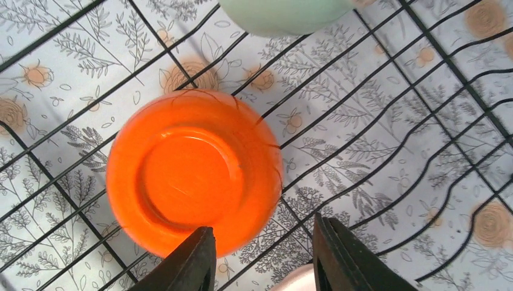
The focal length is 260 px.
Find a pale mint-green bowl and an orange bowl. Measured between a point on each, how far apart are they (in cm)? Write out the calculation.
Pale mint-green bowl: at (271, 18), depth ~ 14.5 cm
Orange bowl: at (195, 168), depth ~ 13.1 cm
Offset across the image ~ 9.2 cm
Depth offset = 14.5 - 13.1 = 1.4 cm
Distance = sqrt(offset across the image**2 + depth offset**2) = sqrt(9.2**2 + 1.4**2) = 9.3 cm
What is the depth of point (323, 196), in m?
0.213
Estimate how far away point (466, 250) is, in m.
0.220
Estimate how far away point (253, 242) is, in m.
0.208
